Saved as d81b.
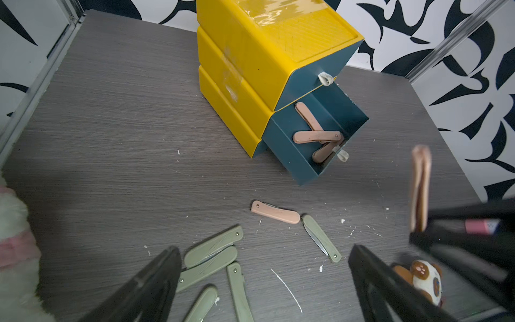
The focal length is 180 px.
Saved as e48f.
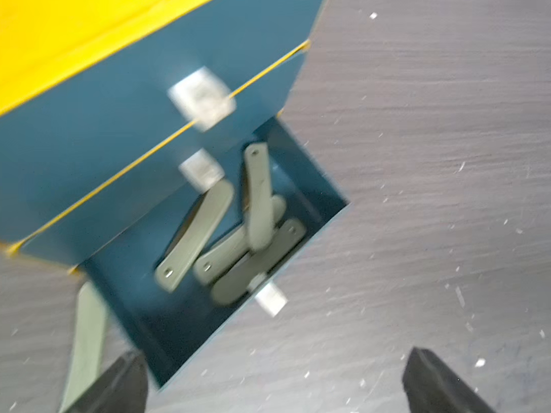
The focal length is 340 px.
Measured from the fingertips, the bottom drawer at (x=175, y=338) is two hundred eight millimetres away.
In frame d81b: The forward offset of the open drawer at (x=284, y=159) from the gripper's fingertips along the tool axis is two hundred eight millimetres.
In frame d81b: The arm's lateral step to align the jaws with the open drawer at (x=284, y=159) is thirty-eight millimetres to the right.
